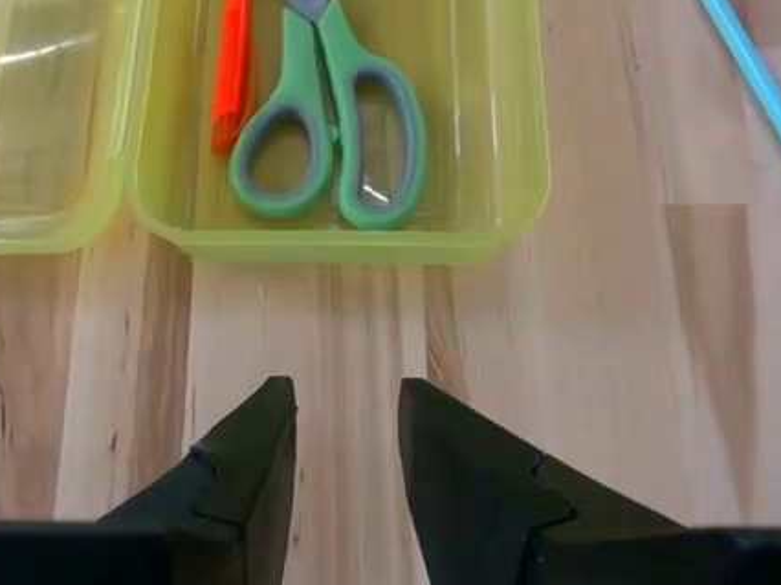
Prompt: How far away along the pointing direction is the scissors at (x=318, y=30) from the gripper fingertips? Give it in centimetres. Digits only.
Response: 18.2

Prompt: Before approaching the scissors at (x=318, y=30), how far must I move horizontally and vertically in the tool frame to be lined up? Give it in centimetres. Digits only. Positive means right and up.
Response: (-0.4, 7.9)

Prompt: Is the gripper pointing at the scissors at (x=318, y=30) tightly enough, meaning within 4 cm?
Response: nope

